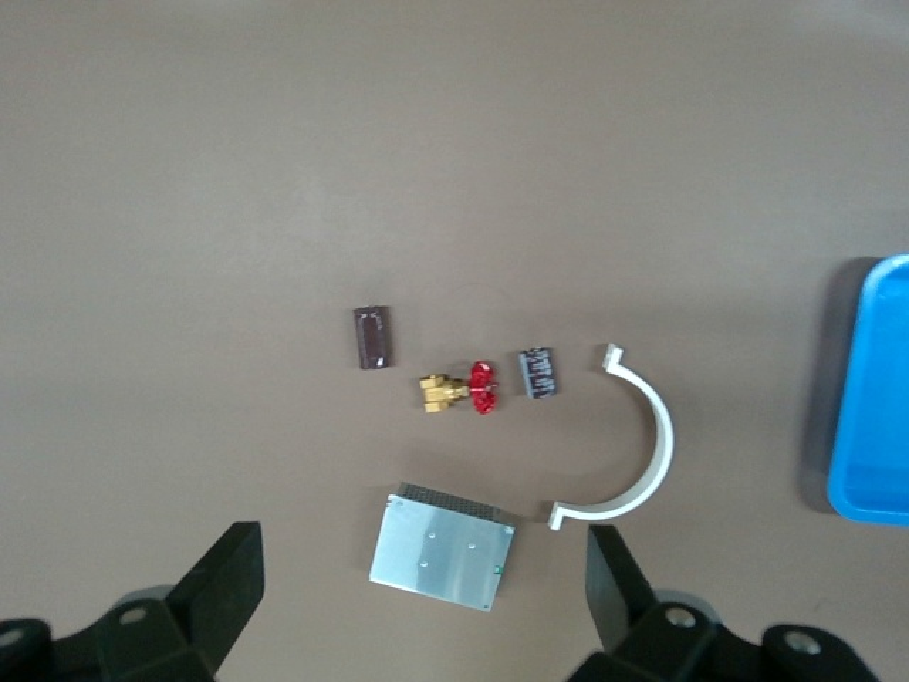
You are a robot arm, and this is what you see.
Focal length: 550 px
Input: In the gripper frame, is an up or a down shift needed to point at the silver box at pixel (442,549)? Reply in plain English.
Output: In the end effector's frame, the vertical direction toward the silver box at pixel (442,549) is down.
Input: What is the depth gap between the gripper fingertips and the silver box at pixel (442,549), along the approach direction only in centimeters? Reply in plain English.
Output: The fingertips would draw level with the silver box at pixel (442,549) after a forward move of 37.7 centimetres.
